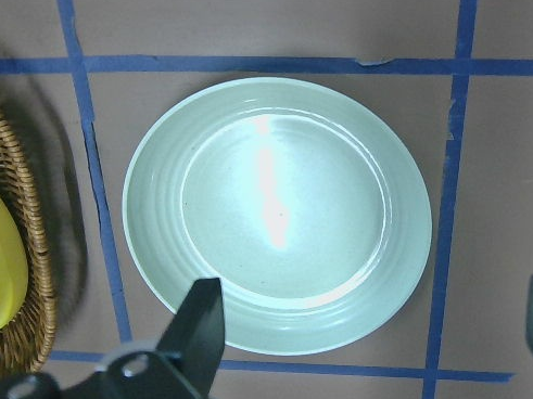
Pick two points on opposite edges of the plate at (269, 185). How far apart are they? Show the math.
Real size ≈ 19.4 cm
Edges: (145, 135), (410, 293)
Size in the image = √((410 − 145)² + (293 − 135)²) = 309 px
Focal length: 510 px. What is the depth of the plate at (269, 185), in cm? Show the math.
Distance = focal length × real size / size in the image = 510 × 19.4 / 309 = 32.0 cm
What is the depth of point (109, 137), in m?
0.33
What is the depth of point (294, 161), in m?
0.33
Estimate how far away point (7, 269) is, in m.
0.33
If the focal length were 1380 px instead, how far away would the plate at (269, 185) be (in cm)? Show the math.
Distance = focal length × real size / size in the image = 1380 × 19.4 / 309 = 86.6 cm
